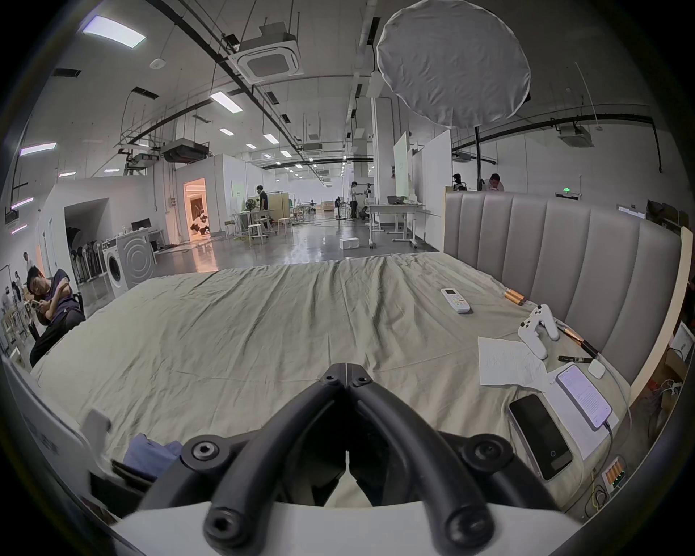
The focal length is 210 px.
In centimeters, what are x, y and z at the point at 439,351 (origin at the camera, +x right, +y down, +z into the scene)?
(19.2, 15.4, 38.7)

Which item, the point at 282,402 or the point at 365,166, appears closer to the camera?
the point at 282,402

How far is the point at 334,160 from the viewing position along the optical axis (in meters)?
6.584

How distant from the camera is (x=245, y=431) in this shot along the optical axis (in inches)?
9.04

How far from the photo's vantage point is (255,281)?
82.2 cm

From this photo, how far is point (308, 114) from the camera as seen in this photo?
5.833 m

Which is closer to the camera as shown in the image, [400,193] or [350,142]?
[400,193]

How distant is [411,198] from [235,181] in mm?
6242

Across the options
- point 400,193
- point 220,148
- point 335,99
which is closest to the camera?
point 400,193

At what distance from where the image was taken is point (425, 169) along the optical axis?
3.078 m

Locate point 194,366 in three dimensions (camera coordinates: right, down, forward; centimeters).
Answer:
(-33.6, 19.3, 34.3)

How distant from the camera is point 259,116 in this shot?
5072 mm

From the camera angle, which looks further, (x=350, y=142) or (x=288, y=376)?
(x=350, y=142)

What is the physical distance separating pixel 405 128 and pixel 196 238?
7.832m

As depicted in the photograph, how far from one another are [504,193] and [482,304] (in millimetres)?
443

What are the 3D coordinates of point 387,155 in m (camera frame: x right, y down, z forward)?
(1.157, -3.557, 5.196)

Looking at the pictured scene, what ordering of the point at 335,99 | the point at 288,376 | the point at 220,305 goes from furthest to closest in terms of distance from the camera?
1. the point at 335,99
2. the point at 220,305
3. the point at 288,376

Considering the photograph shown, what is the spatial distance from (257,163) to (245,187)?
1.049 m

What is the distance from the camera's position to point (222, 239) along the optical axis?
18.372 ft

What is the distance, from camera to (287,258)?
3.140 m

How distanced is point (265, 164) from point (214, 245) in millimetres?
3913

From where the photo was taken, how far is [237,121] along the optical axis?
5.138 meters

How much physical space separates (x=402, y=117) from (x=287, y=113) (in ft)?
13.635
